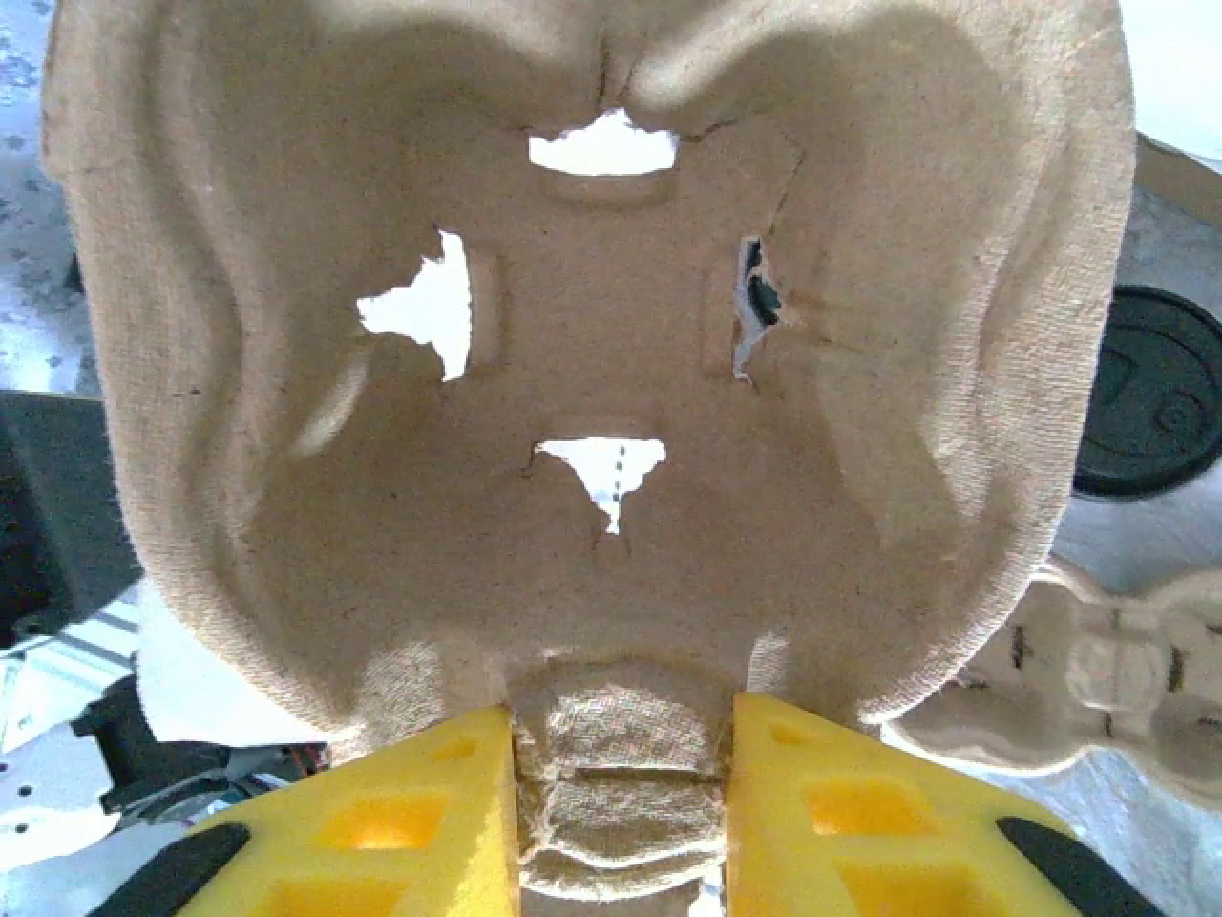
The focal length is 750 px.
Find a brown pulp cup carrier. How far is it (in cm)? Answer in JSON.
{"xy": [611, 325], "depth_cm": 11.3}
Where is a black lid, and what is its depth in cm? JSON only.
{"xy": [1144, 392], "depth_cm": 28.7}
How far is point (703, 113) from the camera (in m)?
0.10
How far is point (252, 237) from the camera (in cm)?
7.8
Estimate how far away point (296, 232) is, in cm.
8.5
